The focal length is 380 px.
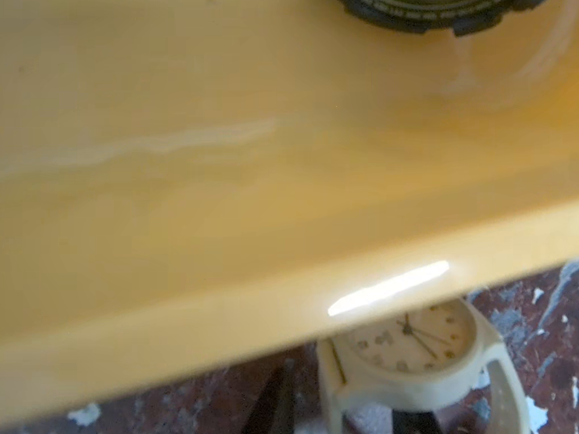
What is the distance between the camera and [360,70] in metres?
0.089

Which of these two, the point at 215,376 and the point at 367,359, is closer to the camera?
the point at 367,359

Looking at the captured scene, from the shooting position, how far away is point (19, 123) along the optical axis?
3.32 inches

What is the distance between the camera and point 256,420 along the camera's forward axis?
8.3 centimetres

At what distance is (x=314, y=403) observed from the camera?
4.27 inches

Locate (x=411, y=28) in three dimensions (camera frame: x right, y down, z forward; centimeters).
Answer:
(2.7, -4.0, 7.9)

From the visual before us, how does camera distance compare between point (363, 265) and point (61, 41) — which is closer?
point (363, 265)

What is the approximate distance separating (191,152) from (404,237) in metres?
0.062

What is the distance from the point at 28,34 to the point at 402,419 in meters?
0.104

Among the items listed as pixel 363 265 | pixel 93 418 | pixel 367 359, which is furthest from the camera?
pixel 93 418

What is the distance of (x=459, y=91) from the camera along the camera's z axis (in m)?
0.090

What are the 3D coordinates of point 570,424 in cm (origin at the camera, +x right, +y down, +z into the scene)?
(9.4, 6.5, 12.1)

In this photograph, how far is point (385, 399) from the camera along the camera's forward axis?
0.243 feet

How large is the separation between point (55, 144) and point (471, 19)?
0.296 ft

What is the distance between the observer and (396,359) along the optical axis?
0.077 m

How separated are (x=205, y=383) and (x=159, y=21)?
0.265ft

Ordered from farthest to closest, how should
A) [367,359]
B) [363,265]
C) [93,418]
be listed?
[93,418], [367,359], [363,265]

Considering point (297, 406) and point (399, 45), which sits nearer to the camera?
point (399, 45)

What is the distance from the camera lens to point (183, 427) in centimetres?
10.5

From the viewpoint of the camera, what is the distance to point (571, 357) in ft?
0.384

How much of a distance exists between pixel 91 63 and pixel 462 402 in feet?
0.420

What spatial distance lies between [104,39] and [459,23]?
7.5cm

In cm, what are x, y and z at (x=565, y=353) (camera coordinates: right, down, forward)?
(8.9, 4.1, 11.6)
